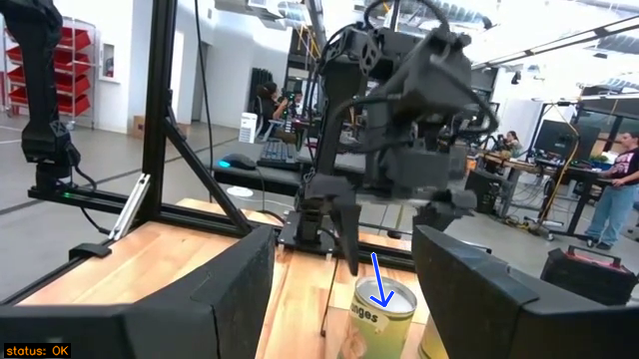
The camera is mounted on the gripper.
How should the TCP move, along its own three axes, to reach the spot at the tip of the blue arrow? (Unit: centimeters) right by 5.8, then down by 18.0, then forward by 16.9
